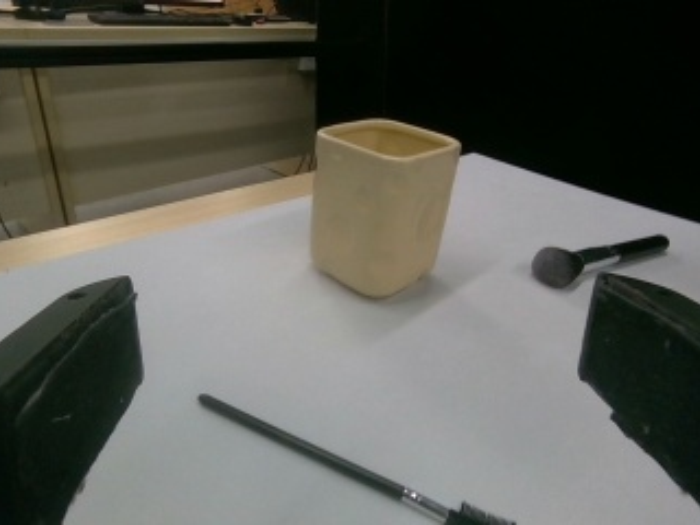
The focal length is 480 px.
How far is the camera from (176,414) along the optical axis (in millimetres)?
240

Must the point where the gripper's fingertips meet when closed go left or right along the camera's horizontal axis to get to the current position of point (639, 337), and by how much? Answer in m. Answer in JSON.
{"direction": "right", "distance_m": 0.046}

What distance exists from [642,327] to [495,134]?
1.069 metres

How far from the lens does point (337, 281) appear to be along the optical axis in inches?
14.43

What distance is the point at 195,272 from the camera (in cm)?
35.6

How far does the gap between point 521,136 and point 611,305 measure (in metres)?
1.022

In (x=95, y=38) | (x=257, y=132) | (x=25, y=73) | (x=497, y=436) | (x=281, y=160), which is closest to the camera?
(x=497, y=436)

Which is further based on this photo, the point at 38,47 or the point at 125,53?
the point at 125,53

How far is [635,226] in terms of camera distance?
0.517 meters

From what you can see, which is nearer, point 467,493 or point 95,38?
point 467,493

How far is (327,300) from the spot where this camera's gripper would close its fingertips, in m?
0.230

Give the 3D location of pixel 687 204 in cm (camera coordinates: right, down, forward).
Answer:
(55.2, -9.5, 81.9)

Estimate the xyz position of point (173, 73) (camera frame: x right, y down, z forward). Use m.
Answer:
(-0.544, -0.584, 1.424)

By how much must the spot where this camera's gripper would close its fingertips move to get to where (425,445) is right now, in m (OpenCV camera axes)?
(0.037, 0.084, 0.128)

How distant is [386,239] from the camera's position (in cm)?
31.9

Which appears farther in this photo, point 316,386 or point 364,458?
point 316,386

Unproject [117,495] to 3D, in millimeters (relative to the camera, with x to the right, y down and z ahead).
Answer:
(-101, 101, 198)

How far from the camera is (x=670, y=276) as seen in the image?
1.406 ft

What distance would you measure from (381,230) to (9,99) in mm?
1286

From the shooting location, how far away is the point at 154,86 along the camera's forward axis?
55.10 inches

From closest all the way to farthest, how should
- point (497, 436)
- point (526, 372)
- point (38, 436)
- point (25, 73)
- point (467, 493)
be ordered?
point (38, 436) < point (467, 493) < point (497, 436) < point (526, 372) < point (25, 73)

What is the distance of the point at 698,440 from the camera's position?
0.231 feet

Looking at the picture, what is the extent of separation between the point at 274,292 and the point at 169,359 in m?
0.095

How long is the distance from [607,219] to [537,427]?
1.129ft

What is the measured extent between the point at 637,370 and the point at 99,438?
88 mm

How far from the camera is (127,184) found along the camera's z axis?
147.2cm

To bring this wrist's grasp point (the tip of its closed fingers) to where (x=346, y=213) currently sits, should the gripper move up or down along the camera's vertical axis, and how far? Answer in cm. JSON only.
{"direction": "up", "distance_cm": 4.1}
